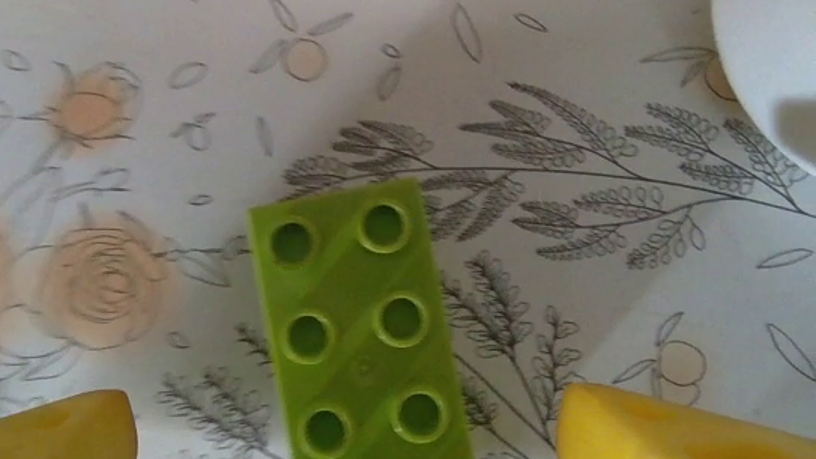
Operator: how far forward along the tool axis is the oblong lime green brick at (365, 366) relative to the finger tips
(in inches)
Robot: 0.4
